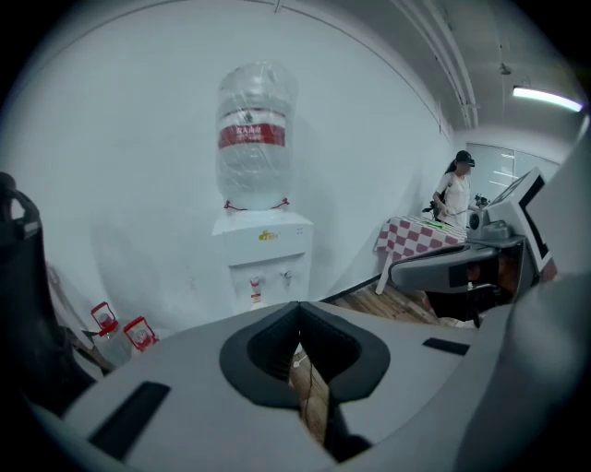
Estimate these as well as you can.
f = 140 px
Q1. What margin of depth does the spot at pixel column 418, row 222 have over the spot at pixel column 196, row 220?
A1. The spot at pixel column 418, row 222 is more remote from the camera than the spot at pixel column 196, row 220 by 13.9 in.

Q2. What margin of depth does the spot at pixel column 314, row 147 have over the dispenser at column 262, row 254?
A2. The spot at pixel column 314, row 147 is more remote from the camera than the dispenser at column 262, row 254 by 9.3 in.

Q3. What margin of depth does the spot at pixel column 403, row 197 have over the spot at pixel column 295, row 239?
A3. The spot at pixel column 403, row 197 is more remote from the camera than the spot at pixel column 295, row 239 by 26.3 in.

